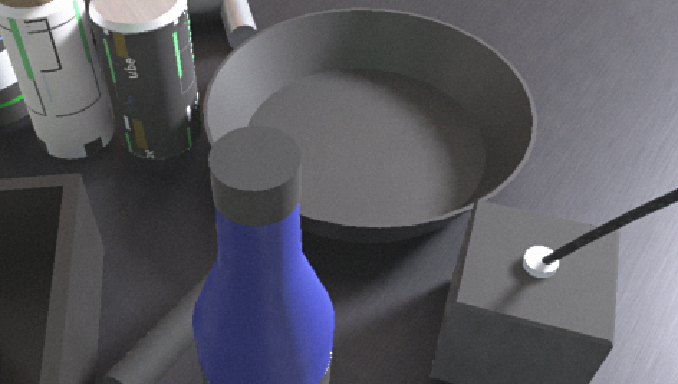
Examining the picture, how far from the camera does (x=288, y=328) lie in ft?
0.899

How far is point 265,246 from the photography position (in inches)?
9.66

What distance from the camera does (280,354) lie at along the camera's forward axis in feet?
0.912

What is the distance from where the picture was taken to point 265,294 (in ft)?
0.864

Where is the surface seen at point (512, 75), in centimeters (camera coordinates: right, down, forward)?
(12.8, -8.6, 57.4)

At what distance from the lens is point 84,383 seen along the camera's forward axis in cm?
39.5

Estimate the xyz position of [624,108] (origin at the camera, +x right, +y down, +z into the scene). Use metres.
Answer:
(0.226, -0.065, 0.620)

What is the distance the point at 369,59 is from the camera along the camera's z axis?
24.99 inches

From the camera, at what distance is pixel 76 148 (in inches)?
21.25

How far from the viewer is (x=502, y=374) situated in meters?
0.417

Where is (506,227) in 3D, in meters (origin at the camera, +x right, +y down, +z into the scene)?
(0.093, 0.021, 0.421)

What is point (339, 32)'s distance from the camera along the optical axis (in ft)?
2.055
